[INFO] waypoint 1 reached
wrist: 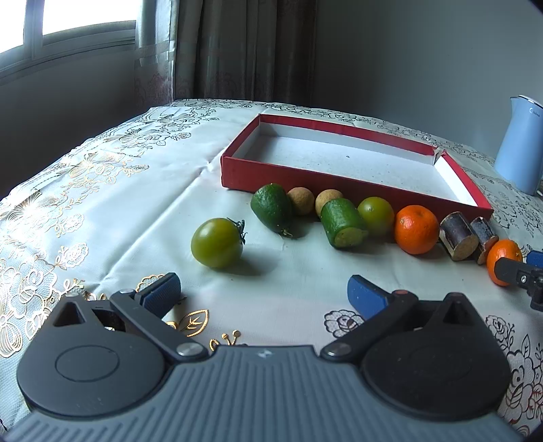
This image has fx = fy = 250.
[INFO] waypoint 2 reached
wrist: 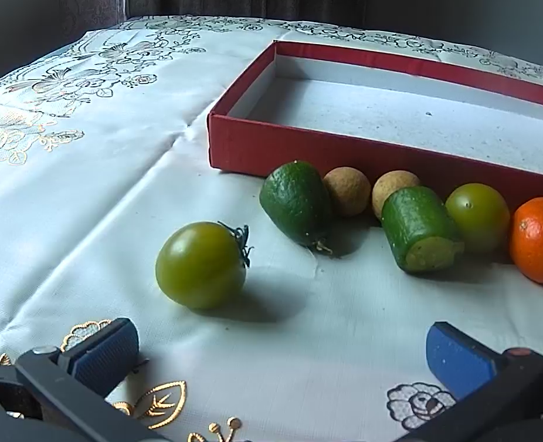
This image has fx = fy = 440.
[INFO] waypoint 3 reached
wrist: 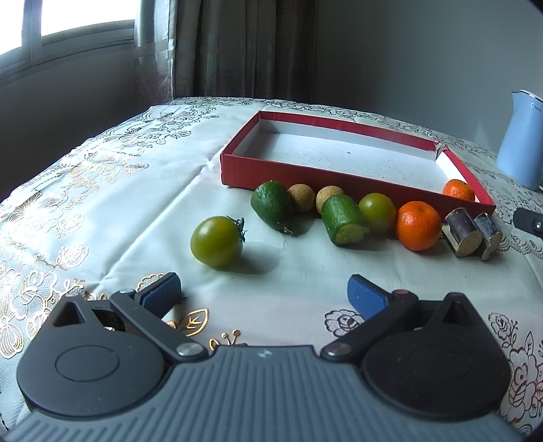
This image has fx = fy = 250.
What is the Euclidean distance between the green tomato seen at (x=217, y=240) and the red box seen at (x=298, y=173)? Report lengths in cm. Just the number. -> 10.4
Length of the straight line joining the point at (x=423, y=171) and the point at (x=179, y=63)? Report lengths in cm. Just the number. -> 68.5
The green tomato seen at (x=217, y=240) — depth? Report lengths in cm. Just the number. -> 15.2
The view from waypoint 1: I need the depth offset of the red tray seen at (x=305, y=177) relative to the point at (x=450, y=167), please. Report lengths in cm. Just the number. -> -8.7
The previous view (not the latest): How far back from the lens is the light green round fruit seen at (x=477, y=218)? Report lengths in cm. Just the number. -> 18.5
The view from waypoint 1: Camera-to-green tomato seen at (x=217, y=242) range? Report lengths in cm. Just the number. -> 15.3
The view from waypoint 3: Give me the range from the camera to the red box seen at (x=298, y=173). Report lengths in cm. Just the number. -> 22.0
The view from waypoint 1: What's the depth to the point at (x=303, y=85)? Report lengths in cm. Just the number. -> 120.5
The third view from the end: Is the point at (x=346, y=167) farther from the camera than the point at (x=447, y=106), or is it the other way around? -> point at (x=447, y=106)
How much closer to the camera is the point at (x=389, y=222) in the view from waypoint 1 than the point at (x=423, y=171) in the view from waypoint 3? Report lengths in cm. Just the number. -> 12.4
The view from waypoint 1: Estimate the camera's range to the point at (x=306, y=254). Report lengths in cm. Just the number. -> 18.5
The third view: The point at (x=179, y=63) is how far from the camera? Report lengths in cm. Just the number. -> 61.6
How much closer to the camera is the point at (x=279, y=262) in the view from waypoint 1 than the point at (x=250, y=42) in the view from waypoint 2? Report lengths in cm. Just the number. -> 31.4
